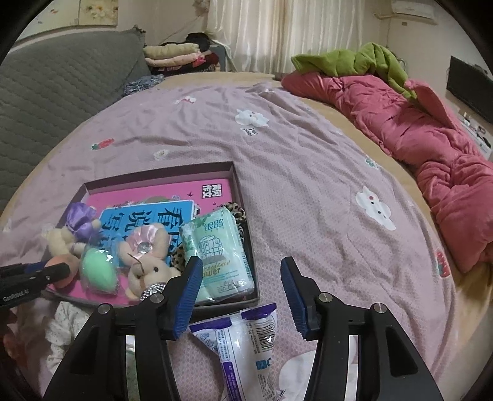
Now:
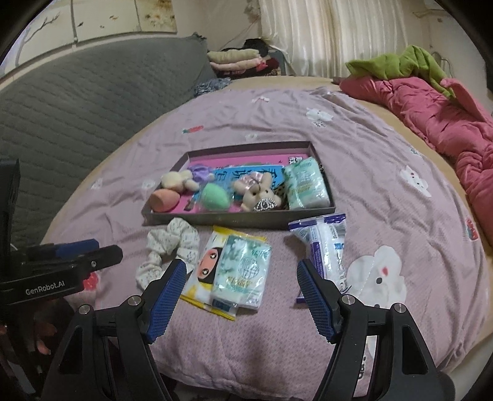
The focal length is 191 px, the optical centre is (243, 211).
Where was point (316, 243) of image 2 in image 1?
[229, 363]
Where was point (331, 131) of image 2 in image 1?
[264, 141]
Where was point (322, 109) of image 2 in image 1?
[257, 109]
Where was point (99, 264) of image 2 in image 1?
moved
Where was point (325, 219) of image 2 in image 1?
[244, 315]
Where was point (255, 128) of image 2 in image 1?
[168, 142]
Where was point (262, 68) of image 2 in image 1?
[199, 64]
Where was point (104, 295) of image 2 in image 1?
out of view
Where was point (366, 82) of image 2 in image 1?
[312, 78]
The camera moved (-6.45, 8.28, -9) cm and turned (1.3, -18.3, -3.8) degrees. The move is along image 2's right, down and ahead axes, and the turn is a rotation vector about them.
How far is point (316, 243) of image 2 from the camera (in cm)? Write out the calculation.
In image 1: (229, 363)
Lens distortion: too large to triangulate
Depth by eye ~ 19.7 cm
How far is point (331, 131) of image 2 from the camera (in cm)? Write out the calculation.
In image 1: (264, 141)
Lens distortion: too large to triangulate
Depth by eye ~ 44.5 cm
